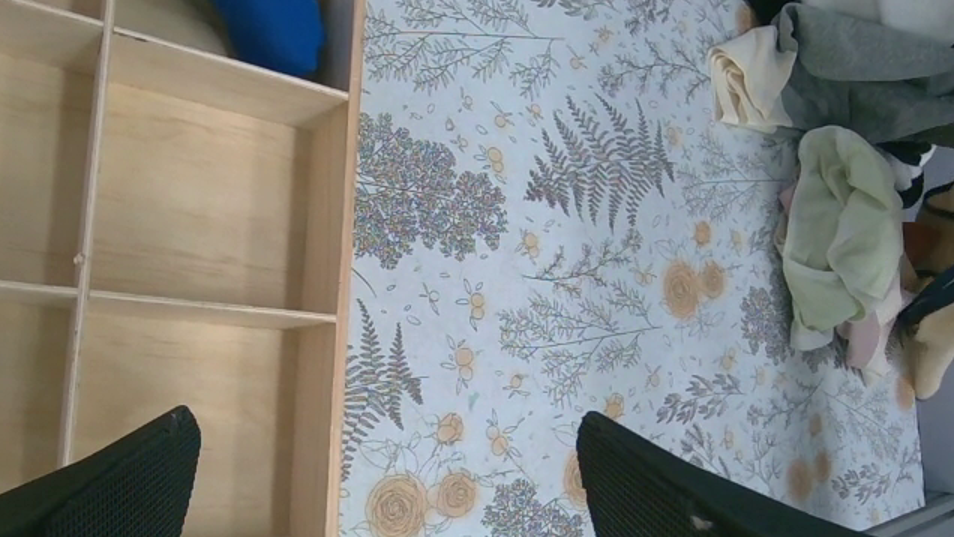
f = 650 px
**L/R offset to the blue cloth located at <261, 0> from the tips? Give it in cm.**
left by 5.9

**What forward advance puts the fingertips level with the blue cloth located at <261, 0>? Give it in cm.**
21.4

